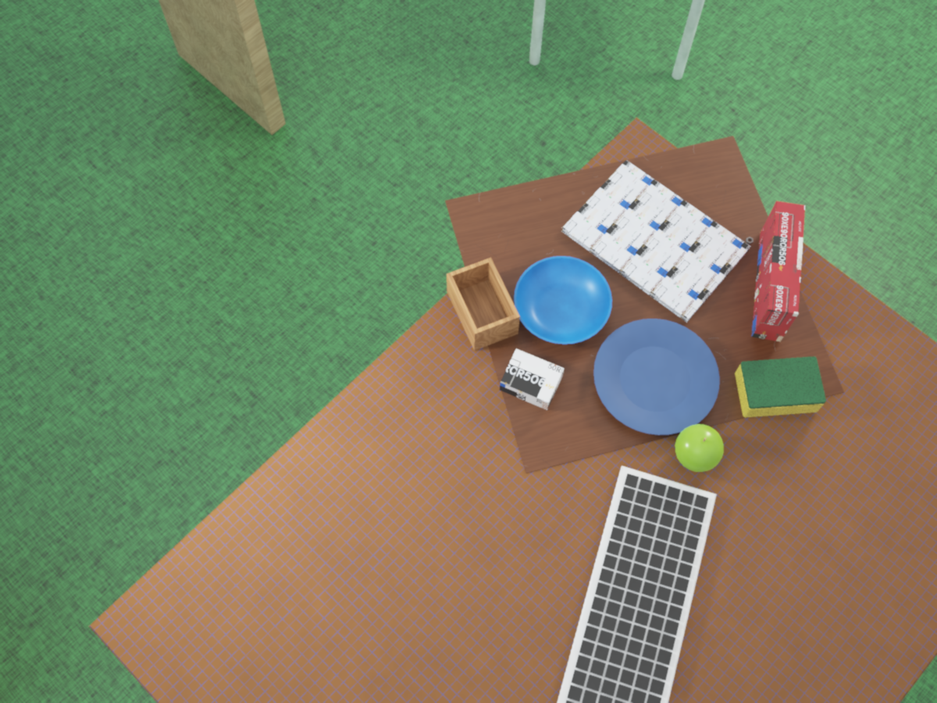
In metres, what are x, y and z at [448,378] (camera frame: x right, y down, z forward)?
(-0.028, 0.038, 1.514)

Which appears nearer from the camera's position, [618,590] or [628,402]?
[618,590]

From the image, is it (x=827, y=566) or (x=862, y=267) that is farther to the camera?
(x=862, y=267)

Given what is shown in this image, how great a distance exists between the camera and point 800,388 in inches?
57.71

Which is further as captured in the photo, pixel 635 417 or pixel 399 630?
pixel 635 417

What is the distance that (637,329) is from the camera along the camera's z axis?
60.22 inches

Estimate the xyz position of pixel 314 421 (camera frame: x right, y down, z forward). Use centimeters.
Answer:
(-21.3, 9.6, 148.8)

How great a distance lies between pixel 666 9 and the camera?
2.947m

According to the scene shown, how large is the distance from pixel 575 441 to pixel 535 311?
0.663ft

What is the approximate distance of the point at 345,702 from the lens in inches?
52.76

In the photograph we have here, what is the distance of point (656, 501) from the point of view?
142.8 cm

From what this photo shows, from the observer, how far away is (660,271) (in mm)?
1570

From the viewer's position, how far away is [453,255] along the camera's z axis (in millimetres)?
2640

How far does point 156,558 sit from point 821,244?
1730 millimetres

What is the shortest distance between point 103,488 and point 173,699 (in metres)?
1.156

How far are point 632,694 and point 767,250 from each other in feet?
2.102

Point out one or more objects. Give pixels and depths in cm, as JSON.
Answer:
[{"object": "box", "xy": [778, 272], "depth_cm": 147.9}, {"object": "bowl", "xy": [563, 300], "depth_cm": 155.8}]

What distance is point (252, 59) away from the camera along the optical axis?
2.503m
